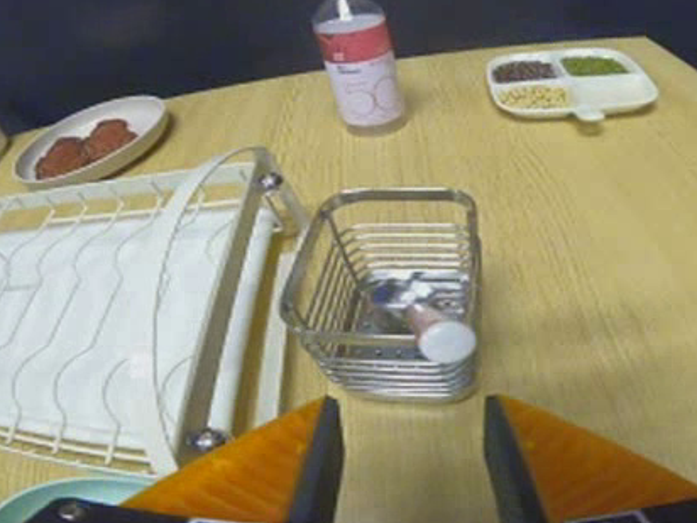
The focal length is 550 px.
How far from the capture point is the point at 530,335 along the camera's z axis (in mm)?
292

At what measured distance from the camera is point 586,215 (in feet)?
1.149

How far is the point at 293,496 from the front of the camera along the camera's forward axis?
100 millimetres

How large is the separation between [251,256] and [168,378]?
0.356 ft

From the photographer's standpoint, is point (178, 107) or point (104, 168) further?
point (178, 107)

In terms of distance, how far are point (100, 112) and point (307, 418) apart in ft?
2.063

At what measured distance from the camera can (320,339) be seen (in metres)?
0.228

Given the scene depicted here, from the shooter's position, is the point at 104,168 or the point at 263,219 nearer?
the point at 263,219

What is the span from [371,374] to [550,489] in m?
0.168

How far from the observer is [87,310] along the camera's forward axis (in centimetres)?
37.8

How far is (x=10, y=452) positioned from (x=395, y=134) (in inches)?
16.74

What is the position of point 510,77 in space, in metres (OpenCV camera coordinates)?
(0.158, -0.207, 0.499)

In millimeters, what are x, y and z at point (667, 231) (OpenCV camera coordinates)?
(208, -20, 321)

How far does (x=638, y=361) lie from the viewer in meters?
0.262

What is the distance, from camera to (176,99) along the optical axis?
657 millimetres

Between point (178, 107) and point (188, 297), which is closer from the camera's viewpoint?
point (188, 297)

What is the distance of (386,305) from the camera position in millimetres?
301
